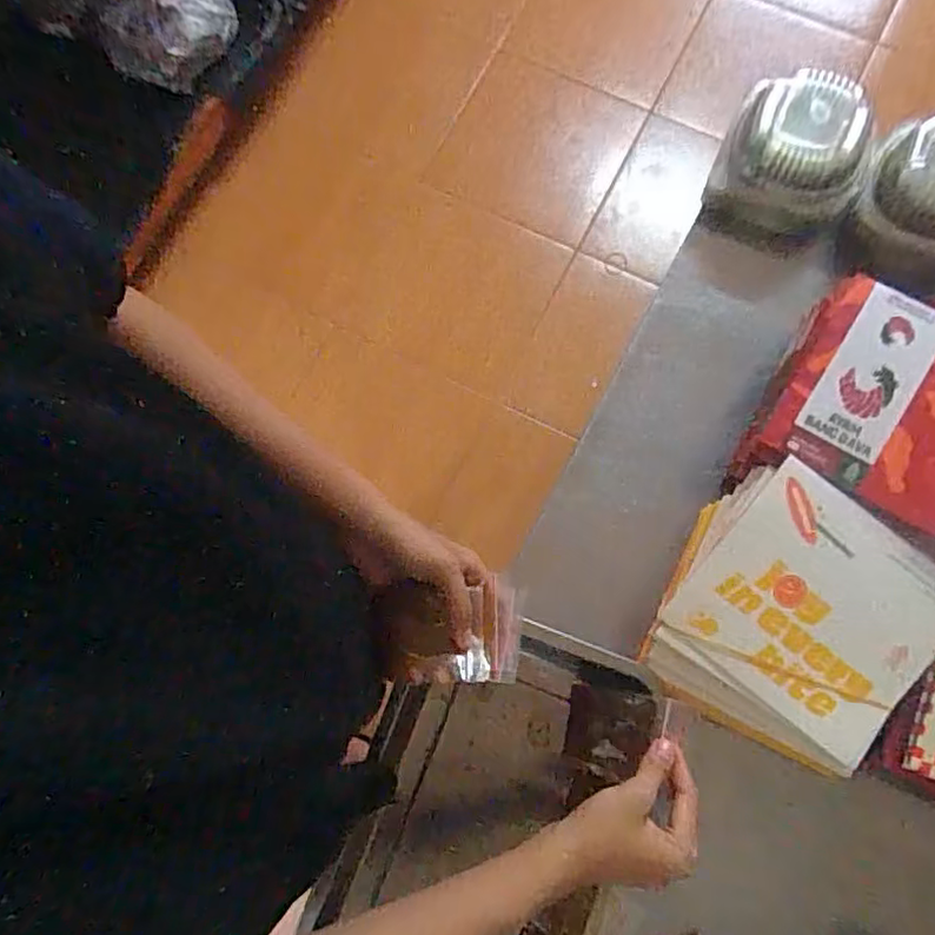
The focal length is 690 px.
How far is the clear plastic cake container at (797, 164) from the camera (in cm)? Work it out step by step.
Edge pixels: (819, 68), (762, 240)
True span ~ 16.6 cm
Apparent span = sqrt((819 - 762)**2 + (240 - 68)**2) = 181 px
Distance from the camera = focal length * true span / apparent span = 690 * 16.6 / 181 = 63.3 cm
